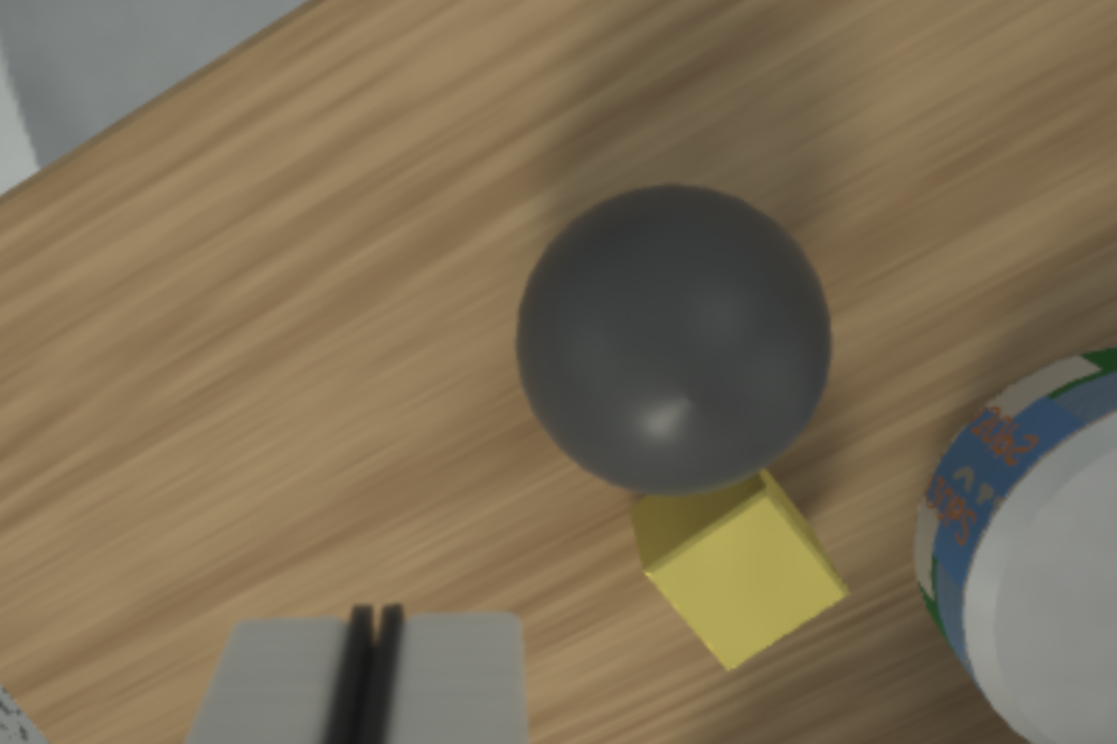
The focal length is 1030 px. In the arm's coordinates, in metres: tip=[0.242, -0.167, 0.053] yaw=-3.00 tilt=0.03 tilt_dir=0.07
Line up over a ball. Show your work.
Ball: at (674, 341)
Where the gripper would land: (464, 296)
Offset right in the image ≈ 0.036 m
Offset up in the image ≈ 0.006 m, after correcting for the viewing angle (in raw pixels, the point is below the landing spot)
Image right, in the arm's axes = (cos(yaw), sin(yaw)) = (cos(-3.00), sin(-3.00)) = (-0.990, -0.141)
Image up, in the arm's axes = (-sin(yaw), cos(yaw)) = (0.141, -0.990)
Move = offset right · image right + offset up · image up = 0.036 · (-0.990, -0.141) + 0.006 · (0.141, -0.990) = (-0.035, -0.011) m
New position = tip + move = (0.242, -0.167) + (-0.035, -0.011) = (0.207, -0.178) m
Length of the move = √((-0.035)² + (-0.011)²) = 0.037 m
Already lined up (within 0.02 m)? 0.037 ≥ 0.02, so no
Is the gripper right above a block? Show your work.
Block: at (736, 565)
Where the gripper would land: (464, 296)
Offset right in the image ≈ 0.053 m
Offset up in the image ≈ -0.048 m
Image right, in the arm's axes = (cos(yaw), sin(yaw)) = (cos(-3.00), sin(-3.00)) = (-0.990, -0.141)
Image up, in the arm's axes = (-sin(yaw), cos(yaw)) = (0.141, -0.990)
Move = offset right · image right + offset up · image up = 0.053 · (-0.990, -0.141) + (-0.048) · (0.141, -0.990) = (-0.059, 0.040) m
New position = tip + move = (0.242, -0.167) + (-0.059, 0.040) = (0.183, -0.127) m
Length of the move = √((-0.059)² + 0.040²) = 0.071 m
Lined up (within 0.02 m)? 0.071 ≥ 0.02, so no
